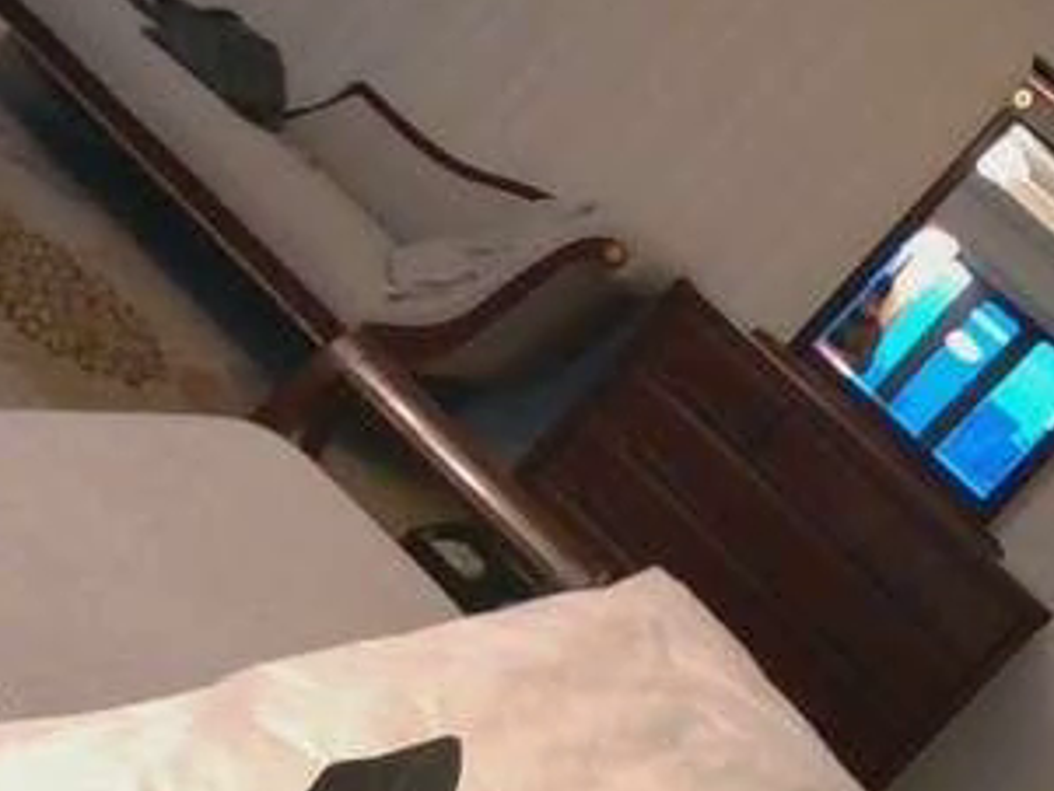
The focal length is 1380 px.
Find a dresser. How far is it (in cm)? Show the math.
Location: (716, 463)
Opposite edges: (611, 378), (974, 692)
Apparent size = √((974 - 611)² + (692 - 378)²) = 480 px
Actual size ≈ 109.7 cm
Distance = focal length · actual size / apparent size = 1380 · 109.7 / 480 = 315.4 cm
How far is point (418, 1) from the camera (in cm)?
384.3
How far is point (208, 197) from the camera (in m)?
3.189
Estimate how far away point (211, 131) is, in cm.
324.1
